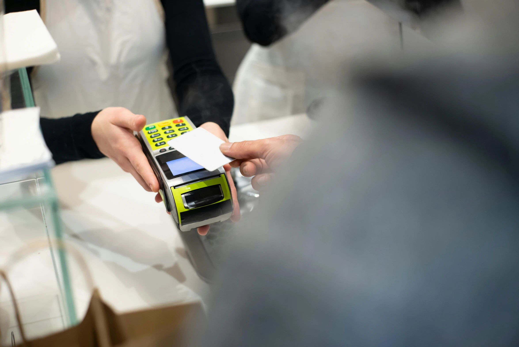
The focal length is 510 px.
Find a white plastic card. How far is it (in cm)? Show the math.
Location: (201, 148)
Edges: (176, 137), (231, 161)
Span in pixels = √((231 - 176)² + (161 - 137)²) = 60 px
True span ≈ 7.8 cm
Depth = focal length · true span / span in pixels = 510 · 7.8 / 60 = 66.3 cm
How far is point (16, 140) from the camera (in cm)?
53.2
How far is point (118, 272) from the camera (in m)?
0.751
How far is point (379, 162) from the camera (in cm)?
35.2
